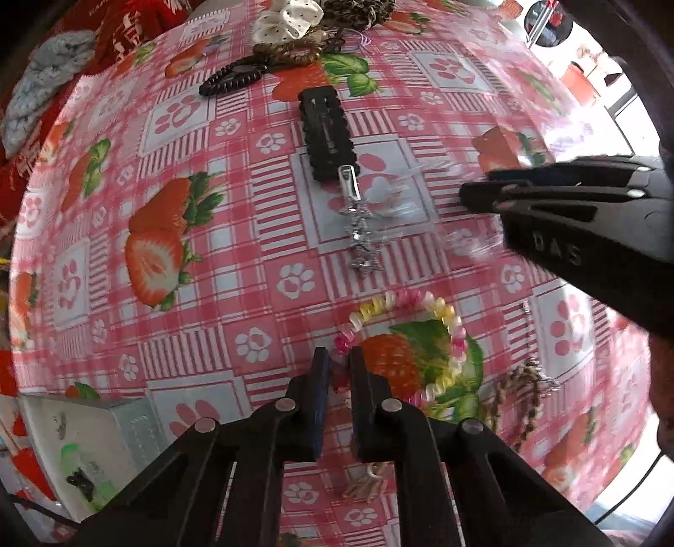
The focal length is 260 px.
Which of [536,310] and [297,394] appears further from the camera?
[536,310]

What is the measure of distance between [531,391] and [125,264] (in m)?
0.288

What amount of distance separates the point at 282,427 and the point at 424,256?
4.38 inches

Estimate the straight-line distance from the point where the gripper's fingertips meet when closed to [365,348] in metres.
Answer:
0.014

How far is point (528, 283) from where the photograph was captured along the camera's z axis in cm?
13.7

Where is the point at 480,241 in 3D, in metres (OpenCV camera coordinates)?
(0.086, -0.028, 0.141)

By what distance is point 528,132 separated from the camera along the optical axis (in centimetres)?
15.6

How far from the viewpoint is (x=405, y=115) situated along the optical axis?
0.154 meters

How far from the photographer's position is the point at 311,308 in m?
0.133

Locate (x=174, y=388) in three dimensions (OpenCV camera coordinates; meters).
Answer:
(-0.099, 0.061, 0.124)

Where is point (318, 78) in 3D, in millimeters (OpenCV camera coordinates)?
(-17, -168, 159)

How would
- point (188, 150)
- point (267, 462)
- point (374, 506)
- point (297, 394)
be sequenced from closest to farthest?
point (267, 462)
point (297, 394)
point (374, 506)
point (188, 150)

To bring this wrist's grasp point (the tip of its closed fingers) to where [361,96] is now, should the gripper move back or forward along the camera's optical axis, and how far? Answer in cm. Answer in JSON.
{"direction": "forward", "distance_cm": 2.6}

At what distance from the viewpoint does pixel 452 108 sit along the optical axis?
0.157 m

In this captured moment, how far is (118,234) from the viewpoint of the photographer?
13.7 centimetres

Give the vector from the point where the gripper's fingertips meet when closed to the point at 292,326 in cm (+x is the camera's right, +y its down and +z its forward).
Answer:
(-2.4, -1.5, 0.1)

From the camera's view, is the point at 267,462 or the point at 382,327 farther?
the point at 382,327

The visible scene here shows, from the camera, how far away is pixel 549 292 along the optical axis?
136 mm

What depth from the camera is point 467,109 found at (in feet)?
0.517

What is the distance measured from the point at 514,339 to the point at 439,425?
0.096 m

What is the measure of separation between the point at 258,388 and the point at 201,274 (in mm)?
71

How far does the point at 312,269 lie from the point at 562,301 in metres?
0.175

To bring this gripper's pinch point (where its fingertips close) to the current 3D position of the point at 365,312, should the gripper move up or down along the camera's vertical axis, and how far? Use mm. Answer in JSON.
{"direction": "up", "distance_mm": 23}

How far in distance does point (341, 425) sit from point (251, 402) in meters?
0.050

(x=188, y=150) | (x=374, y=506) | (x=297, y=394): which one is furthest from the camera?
(x=188, y=150)

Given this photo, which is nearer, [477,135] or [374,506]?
[374,506]

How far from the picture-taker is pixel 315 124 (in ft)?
0.468
